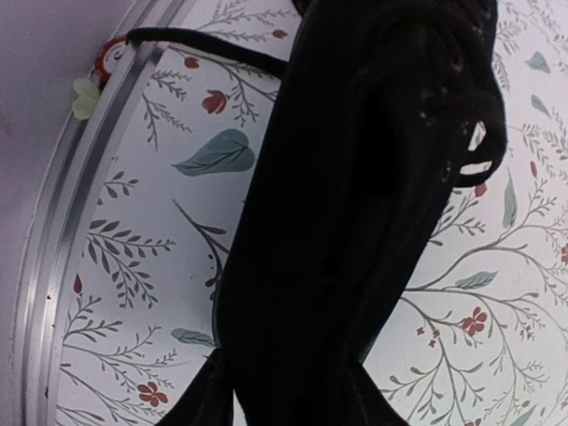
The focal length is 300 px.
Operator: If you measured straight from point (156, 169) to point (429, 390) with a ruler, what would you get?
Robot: 17.0 centimeters
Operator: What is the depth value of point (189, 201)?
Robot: 12.3 centimeters
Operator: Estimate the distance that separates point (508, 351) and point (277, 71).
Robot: 19.7 centimeters
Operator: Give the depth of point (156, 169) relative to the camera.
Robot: 12.3 centimeters
